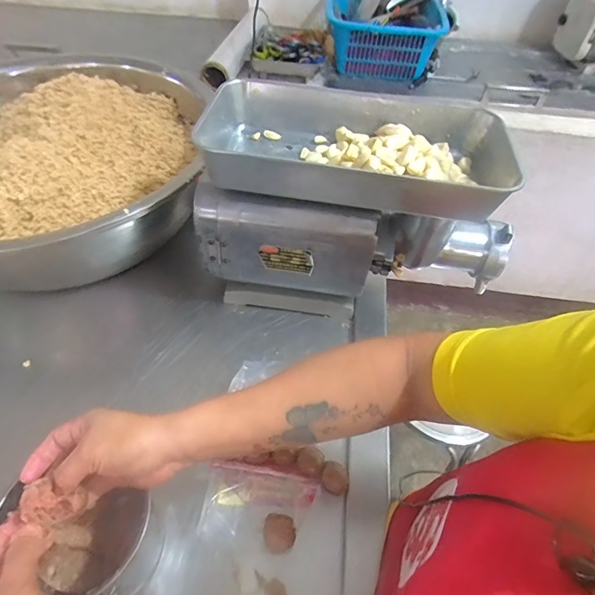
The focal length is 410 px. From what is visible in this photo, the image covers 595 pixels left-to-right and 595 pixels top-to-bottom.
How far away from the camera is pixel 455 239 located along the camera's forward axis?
0.630 m

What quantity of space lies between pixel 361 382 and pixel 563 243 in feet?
4.657

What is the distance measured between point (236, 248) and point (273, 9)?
1.479 meters

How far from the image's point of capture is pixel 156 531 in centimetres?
47.5

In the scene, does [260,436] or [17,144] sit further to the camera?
[17,144]

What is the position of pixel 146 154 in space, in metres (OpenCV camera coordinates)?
(-0.298, -0.281, 0.815)

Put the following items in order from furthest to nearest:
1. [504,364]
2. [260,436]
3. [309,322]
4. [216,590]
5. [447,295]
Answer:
[447,295] → [309,322] → [216,590] → [260,436] → [504,364]

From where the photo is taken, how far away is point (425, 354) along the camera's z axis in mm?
350

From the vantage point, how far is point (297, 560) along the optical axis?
471 mm

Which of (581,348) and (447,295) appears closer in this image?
(581,348)

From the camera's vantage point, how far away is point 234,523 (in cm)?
48.3

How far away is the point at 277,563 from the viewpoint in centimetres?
46.4

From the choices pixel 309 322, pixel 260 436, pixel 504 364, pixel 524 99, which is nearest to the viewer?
pixel 504 364

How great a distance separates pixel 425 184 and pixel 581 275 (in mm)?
1378

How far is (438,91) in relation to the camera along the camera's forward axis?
1388mm

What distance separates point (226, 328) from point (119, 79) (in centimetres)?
64.1

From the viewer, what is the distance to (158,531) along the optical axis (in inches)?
18.74

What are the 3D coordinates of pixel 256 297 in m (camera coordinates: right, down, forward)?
(-0.068, -0.001, 0.682)

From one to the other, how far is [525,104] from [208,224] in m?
1.171

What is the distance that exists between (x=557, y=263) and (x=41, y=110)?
160.8 centimetres

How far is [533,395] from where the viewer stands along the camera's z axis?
0.884 ft

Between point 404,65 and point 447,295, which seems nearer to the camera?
point 404,65

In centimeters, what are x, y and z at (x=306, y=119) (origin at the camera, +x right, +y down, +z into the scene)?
(1.3, -26.6, 61.8)
